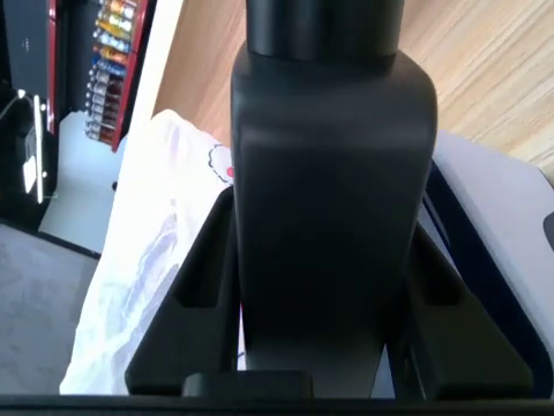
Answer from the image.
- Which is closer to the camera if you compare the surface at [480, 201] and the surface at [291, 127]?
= surface at [291, 127]
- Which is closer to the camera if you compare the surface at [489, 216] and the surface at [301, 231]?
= surface at [301, 231]
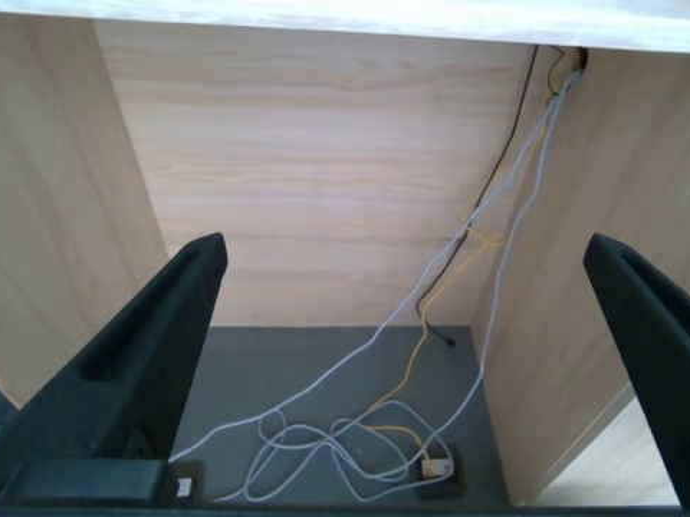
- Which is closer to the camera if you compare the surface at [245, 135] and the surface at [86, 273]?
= surface at [86, 273]
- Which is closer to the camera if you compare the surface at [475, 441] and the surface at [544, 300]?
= surface at [544, 300]
